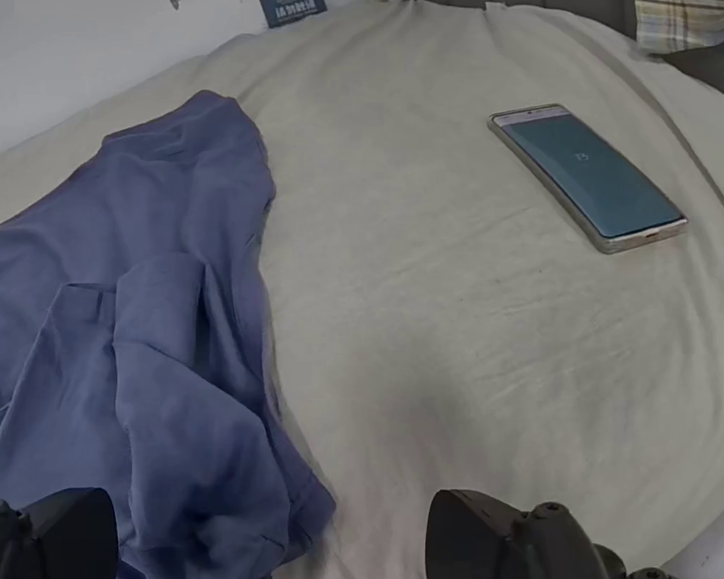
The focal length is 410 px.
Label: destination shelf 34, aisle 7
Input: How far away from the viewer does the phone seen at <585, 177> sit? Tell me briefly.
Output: Close to 9.9in.
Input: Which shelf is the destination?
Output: Shelf 34
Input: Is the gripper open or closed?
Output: Open
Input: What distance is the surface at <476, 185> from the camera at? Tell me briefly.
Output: Maybe 10.4in.
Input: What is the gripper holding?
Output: The gripper isn't holding anything.
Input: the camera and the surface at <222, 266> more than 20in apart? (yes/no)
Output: No.
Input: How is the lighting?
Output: Dim and muted
